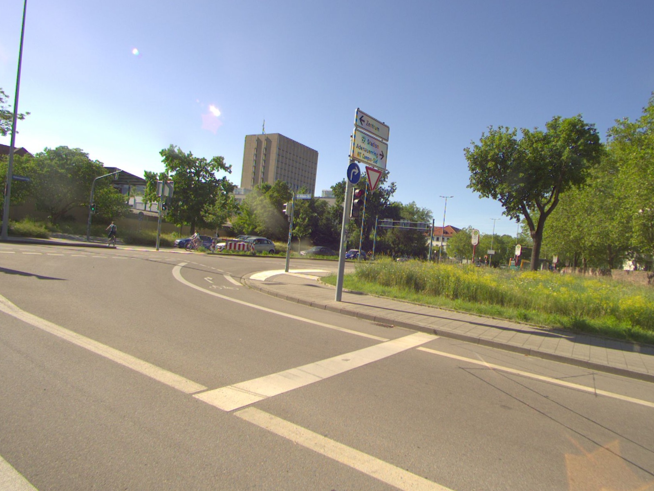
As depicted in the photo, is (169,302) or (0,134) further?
(0,134)

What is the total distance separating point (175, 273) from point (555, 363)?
40.2 ft

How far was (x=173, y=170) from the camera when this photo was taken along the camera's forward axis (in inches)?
2119

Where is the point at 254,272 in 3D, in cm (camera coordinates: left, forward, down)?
(314, 1773, 115)

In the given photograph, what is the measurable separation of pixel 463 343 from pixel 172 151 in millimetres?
50208

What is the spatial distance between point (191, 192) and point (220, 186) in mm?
4151

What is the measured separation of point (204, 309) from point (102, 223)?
156ft

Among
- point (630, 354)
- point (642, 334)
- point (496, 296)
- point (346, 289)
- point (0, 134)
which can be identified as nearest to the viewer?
point (630, 354)

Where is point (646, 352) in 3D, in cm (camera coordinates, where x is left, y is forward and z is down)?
(-701, 838, 225)

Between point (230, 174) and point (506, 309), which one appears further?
point (230, 174)

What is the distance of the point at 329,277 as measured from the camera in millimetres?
16748

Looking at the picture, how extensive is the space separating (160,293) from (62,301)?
8.21ft

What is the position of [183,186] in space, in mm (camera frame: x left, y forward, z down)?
(17752, 51635, -7023)

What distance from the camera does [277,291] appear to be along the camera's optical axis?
12653mm

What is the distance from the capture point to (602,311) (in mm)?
10909

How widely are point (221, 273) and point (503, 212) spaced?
57.7 ft

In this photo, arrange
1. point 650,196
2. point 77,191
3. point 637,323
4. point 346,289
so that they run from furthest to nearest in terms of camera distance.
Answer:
point 77,191, point 650,196, point 346,289, point 637,323

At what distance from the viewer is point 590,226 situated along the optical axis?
133 feet

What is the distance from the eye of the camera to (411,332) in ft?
28.7

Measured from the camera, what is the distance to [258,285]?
13.6 meters

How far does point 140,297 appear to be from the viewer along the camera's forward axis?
927 cm

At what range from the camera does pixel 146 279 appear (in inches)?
490

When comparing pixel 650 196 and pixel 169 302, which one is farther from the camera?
pixel 650 196
